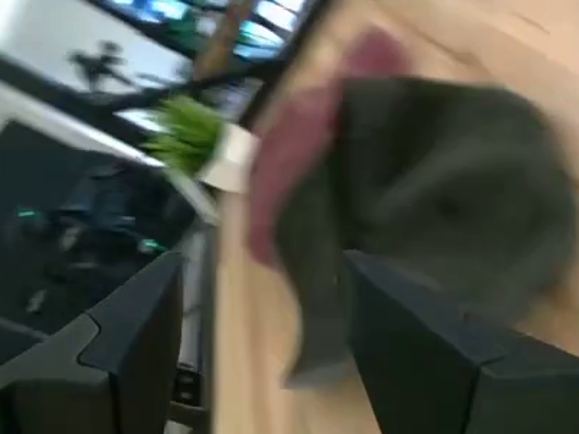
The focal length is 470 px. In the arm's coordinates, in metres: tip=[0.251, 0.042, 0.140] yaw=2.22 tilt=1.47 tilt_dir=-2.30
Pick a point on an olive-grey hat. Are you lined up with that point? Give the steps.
Olive-grey hat: at (444, 199)
Going straight down, the gripper lands: right of the picture
Offset right in the picture ~ -0.014 m
Offset up in the picture ~ 0.151 m
Picture right, in the arm's axes = (cos(yaw), sin(yaw)) = (cos(2.22), sin(2.22)) = (-0.605, 0.797)
Picture up, in the arm's axes = (-sin(yaw), cos(yaw)) = (-0.797, -0.605)
Move = offset right * picture right + offset up * picture up = -0.014 * (-0.605, 0.797) + 0.151 * (-0.797, -0.605) = (-0.112, -0.103) m
Target = tip + move = (0.251, 0.042) + (-0.112, -0.103) = (0.139, -0.061) m
Distance to move = sqrt((-0.112)**2 + (-0.103)**2) = 0.152 m
Lined up (within 0.02 m)? 0.152 >= 0.02, so no
